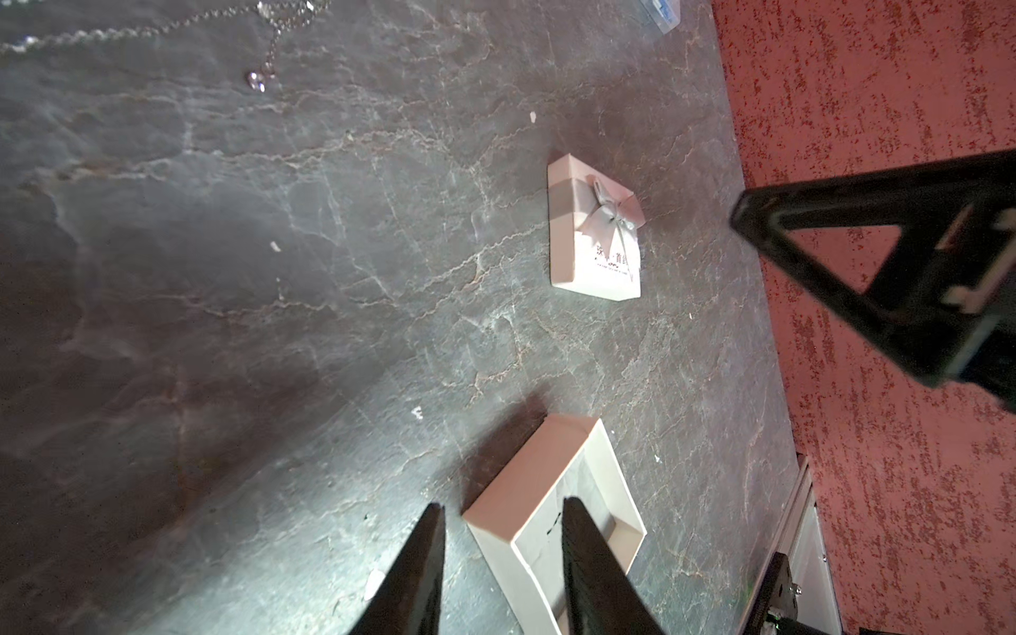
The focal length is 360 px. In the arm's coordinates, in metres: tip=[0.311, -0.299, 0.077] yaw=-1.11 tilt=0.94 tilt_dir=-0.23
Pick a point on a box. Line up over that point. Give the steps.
Box: pixel (566, 461)
Where the gripper would land: (396, 475)
Error right in the picture ~ 0.066 m
Error up in the picture ~ 0.002 m
Picture right, in the arm's axes = (cos(yaw), sin(yaw)) = (cos(-1.11), sin(-1.11)) = (0.445, -0.896)
Picture up, in the arm's axes = (-sin(yaw), cos(yaw)) = (0.896, 0.445)
Move = error right * picture right + error up * picture up = 0.066 * (0.445, -0.896) + 0.002 * (0.896, 0.445) = (0.031, -0.058) m
Goal = tip + move = (0.311, -0.299) + (0.031, -0.058) = (0.342, -0.357) m
Distance to move = sqrt(0.031**2 + (-0.058)**2) = 0.066 m
Lined up before the move (within 0.02 m)? 0.066 >= 0.02, so no
